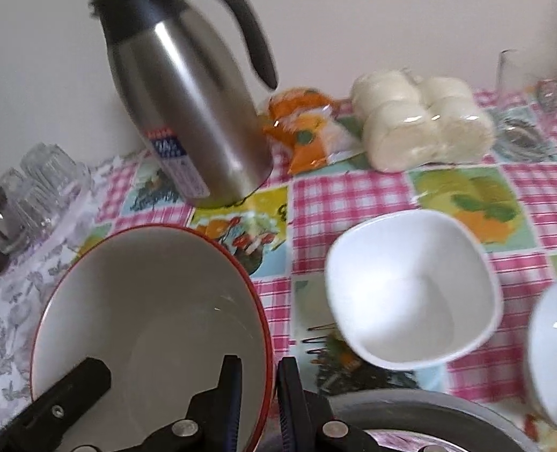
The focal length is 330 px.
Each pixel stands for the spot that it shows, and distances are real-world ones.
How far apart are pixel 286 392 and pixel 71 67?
1.911 ft

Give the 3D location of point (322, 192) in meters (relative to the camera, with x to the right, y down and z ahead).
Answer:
(0.047, -0.036, 0.350)

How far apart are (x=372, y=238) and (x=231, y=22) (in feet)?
1.197

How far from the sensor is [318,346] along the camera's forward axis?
0.246 m

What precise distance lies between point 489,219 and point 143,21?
0.368m

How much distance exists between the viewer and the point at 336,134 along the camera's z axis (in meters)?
0.358

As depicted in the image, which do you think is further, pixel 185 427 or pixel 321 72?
pixel 321 72

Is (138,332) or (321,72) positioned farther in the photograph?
(321,72)

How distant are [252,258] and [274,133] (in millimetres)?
168

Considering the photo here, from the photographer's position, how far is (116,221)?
1.402ft

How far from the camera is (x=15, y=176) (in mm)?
494

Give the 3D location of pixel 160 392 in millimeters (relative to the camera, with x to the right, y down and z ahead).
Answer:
(-59, 83, 143)

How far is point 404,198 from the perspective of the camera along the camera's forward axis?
1.039 feet

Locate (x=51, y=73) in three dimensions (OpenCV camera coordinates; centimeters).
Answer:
(-37.9, -28.5, 42.8)

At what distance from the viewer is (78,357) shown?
12.9 centimetres

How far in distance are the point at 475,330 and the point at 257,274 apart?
7.81 inches

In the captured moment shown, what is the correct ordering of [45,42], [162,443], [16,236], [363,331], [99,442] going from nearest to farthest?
[162,443]
[99,442]
[363,331]
[45,42]
[16,236]

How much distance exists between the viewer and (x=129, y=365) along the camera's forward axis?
15.0 centimetres

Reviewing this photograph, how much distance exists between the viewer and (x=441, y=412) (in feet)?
0.462

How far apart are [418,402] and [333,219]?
20.3cm

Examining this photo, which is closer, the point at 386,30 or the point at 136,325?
the point at 136,325

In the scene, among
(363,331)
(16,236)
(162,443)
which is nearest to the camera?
(162,443)

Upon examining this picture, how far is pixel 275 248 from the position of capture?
1.054 ft
